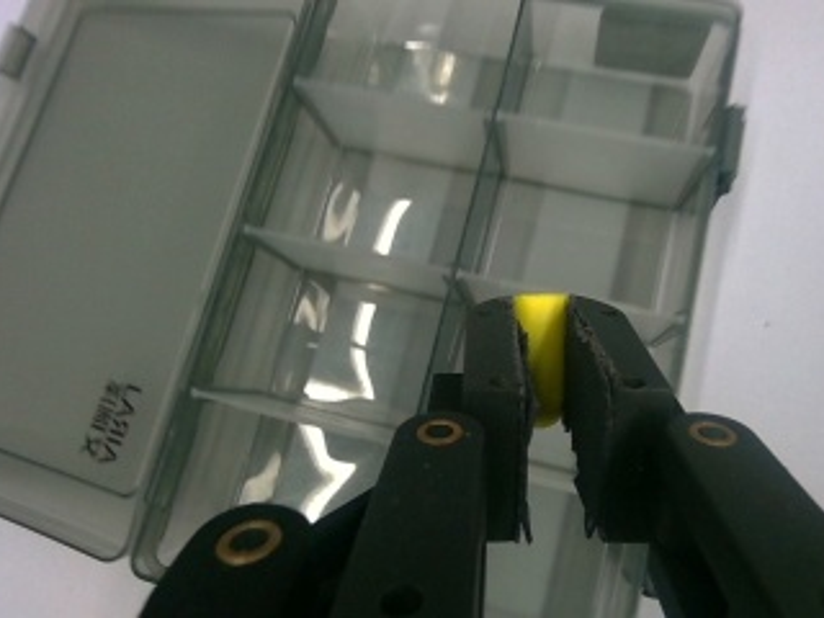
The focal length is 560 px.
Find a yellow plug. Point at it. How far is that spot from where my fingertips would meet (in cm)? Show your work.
Where the fingertips would meet: at (539, 346), depth ≈ 11.4 cm
Yellow plug: at (539, 307), depth ≈ 9.1 cm
Ahead = object depth - fingertip depth = 9.1 - 11.4 = -2.3 cm
Right of the fingertips ≈ -0.2 cm
Down from the fingertips ≈ -0.8 cm
Distance = sqrt(ahead^2 + right^2 + down^2) = sqrt((-2.3)^2 + (-0.2)^2 + (-0.8)^2) = 2.4 cm
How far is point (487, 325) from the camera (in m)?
0.09
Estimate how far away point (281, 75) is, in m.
0.17
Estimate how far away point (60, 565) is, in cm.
19.1
